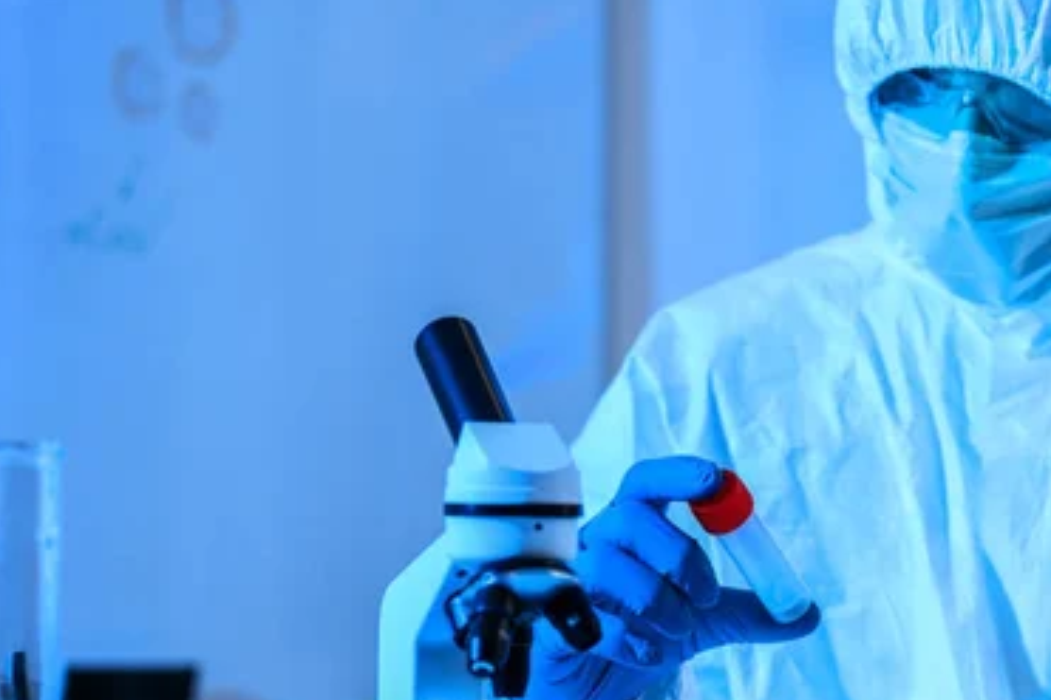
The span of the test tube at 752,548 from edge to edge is 0.02 m.
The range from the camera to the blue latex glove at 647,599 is 1.59 m.
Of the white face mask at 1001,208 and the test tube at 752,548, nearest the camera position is the test tube.
